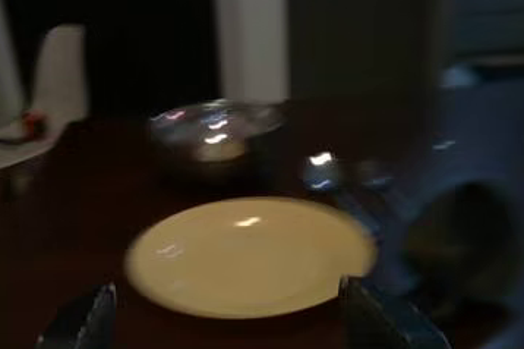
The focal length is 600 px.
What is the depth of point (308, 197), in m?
0.632
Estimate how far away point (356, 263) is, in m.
0.479
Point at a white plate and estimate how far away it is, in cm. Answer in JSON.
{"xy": [237, 258], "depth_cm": 53.1}
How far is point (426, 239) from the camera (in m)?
0.423
